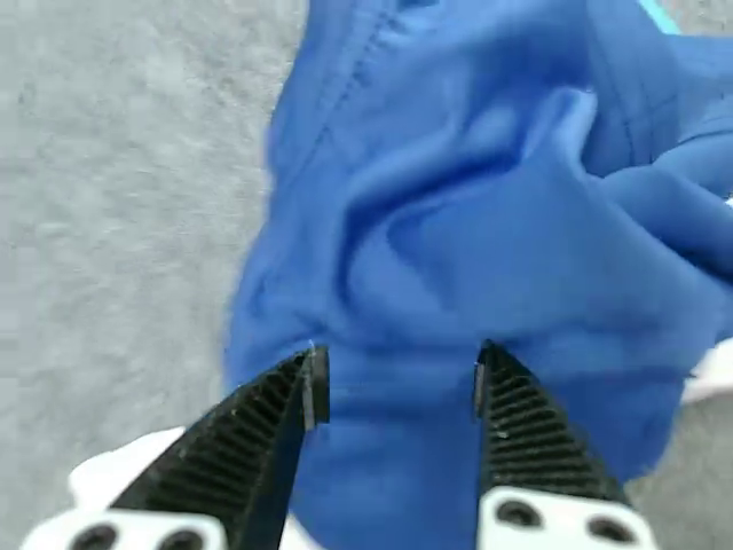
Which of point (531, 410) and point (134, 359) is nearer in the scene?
point (531, 410)

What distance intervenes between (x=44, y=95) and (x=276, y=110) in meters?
0.094

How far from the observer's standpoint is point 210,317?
20.8 centimetres

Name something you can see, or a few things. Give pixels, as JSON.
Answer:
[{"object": "crumpled blue shirt", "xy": [493, 219]}]

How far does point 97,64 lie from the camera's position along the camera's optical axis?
0.208 metres

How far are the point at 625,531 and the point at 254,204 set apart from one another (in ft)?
0.548

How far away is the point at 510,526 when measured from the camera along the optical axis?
7.3 cm

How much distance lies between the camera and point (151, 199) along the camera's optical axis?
20.8 cm

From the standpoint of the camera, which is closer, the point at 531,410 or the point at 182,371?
the point at 531,410

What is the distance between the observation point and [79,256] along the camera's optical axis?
209mm

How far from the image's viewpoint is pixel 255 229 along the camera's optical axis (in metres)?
0.208

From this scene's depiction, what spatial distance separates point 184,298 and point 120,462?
0.069m

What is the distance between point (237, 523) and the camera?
7.8 centimetres

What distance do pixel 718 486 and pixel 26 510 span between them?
0.906 ft

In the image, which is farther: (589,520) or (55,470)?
(55,470)

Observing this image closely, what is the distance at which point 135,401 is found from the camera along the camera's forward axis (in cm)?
20.8

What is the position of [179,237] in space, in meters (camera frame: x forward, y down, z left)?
(0.208, -0.013, 0.070)

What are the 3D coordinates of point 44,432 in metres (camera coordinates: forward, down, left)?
(0.208, 0.065, 0.124)
